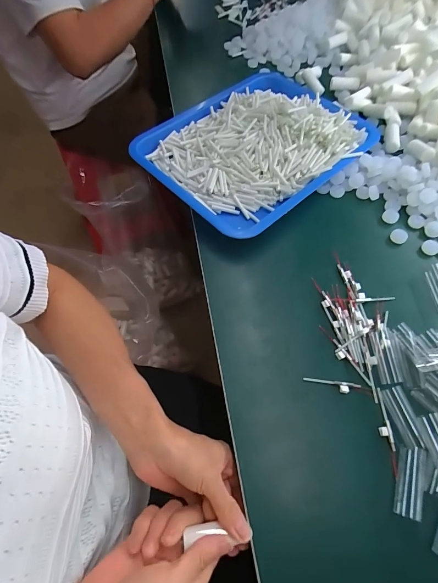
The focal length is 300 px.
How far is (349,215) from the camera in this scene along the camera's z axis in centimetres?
44.7

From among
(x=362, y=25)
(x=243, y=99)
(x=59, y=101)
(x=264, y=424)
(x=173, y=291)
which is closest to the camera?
(x=264, y=424)

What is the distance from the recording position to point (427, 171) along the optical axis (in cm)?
44.1

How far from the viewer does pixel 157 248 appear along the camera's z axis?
3.834ft

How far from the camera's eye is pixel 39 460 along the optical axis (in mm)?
209

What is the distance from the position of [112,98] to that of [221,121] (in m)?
0.424

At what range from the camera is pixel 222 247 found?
399mm

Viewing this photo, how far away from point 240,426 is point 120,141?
0.818m

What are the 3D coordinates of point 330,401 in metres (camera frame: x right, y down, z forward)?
(0.117, 0.115, 0.318)

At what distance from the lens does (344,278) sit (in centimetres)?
38.8

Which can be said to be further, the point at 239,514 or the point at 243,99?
the point at 243,99

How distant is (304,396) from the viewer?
0.322 m

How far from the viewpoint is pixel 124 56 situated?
0.793 metres

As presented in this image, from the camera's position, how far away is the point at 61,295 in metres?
0.344

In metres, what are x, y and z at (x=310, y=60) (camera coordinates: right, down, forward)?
(0.189, -0.479, 0.637)

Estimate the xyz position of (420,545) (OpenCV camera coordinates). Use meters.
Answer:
(0.174, 0.221, 0.260)

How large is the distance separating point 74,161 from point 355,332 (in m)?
0.931

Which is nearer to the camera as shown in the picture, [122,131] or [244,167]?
[244,167]

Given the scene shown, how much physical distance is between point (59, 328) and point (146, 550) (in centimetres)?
22.7

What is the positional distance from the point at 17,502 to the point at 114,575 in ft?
0.372

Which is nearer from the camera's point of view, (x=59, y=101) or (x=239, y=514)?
(x=239, y=514)

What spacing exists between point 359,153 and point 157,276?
2.550 ft

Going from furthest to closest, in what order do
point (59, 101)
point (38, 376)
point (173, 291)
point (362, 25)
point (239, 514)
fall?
point (173, 291) > point (59, 101) > point (362, 25) > point (239, 514) > point (38, 376)
